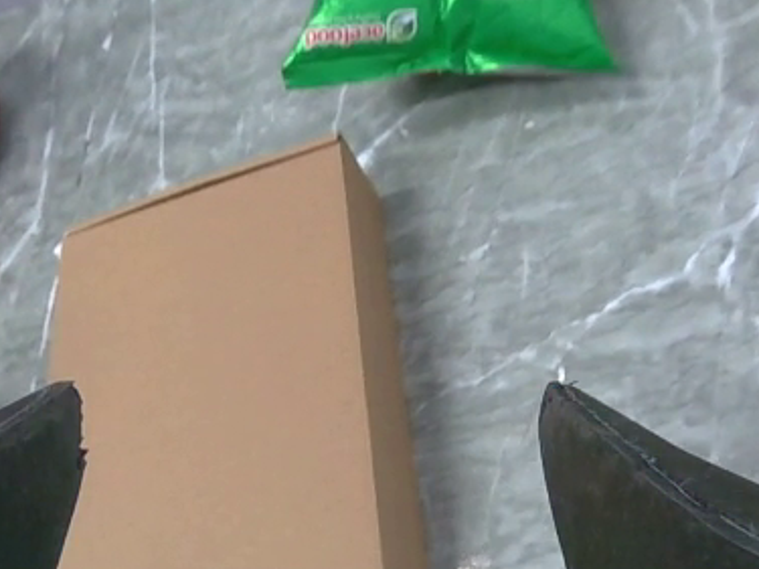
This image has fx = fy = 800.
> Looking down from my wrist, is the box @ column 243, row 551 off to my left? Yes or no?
yes
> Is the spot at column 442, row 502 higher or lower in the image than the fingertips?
lower
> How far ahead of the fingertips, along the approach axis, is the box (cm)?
5.6cm
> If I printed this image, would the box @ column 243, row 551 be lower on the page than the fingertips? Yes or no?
yes
